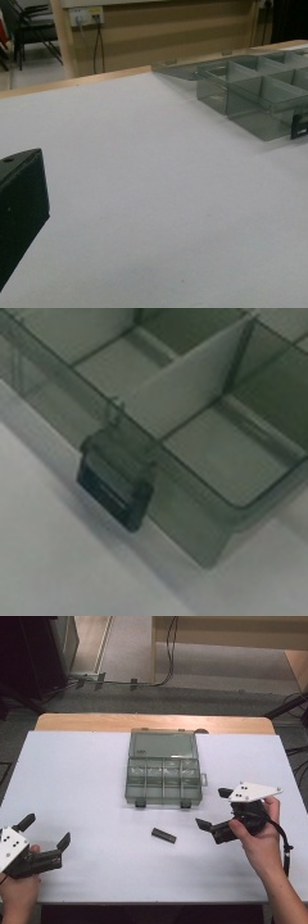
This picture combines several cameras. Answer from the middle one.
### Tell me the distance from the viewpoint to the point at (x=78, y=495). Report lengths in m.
0.224 meters

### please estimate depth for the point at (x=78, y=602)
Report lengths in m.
0.203 meters

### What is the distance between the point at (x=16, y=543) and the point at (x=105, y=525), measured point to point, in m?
0.031 meters

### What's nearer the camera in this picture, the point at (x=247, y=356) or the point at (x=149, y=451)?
the point at (x=149, y=451)

